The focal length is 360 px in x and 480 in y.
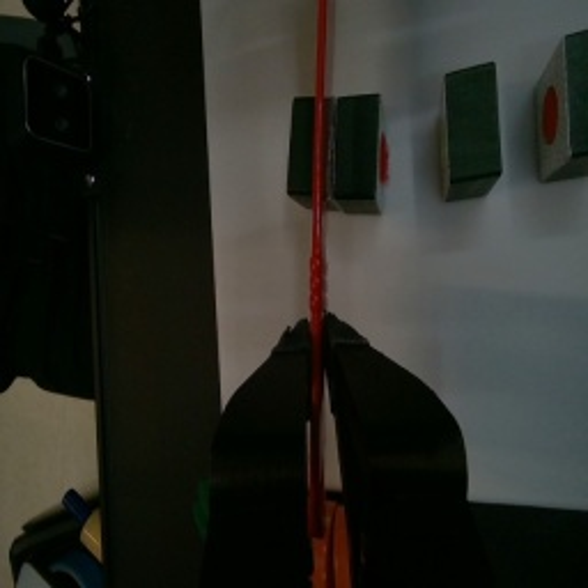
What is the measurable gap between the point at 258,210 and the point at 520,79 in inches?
6.07

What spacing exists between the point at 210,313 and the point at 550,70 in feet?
0.698

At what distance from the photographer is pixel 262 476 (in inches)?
2.80

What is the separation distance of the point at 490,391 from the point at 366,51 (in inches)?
6.24

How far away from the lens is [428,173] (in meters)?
0.198

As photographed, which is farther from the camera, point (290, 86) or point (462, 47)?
point (290, 86)

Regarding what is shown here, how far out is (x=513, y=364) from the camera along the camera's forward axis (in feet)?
0.599

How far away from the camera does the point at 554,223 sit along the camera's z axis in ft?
0.580

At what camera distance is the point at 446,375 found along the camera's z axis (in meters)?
0.194

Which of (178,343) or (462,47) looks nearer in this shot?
(462,47)

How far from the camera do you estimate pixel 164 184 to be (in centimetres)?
25.9

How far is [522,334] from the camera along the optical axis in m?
0.181

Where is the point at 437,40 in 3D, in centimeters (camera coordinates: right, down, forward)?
(7.8, -10.5, 19.6)

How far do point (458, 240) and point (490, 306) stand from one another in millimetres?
31

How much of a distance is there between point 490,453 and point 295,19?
22.1cm

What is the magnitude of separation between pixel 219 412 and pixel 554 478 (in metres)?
0.192

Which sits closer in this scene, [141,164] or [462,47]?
[462,47]

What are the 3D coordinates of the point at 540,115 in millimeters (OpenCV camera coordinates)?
(121, -66, 175)

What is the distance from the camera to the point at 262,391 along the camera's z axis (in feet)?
0.294

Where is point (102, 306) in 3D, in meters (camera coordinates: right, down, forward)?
(-0.154, 0.007, 0.283)

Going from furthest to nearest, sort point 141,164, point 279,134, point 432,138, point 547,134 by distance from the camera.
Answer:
point 141,164 > point 279,134 > point 432,138 > point 547,134

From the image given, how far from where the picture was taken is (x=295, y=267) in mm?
224

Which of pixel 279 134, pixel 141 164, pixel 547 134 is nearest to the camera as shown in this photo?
pixel 547 134
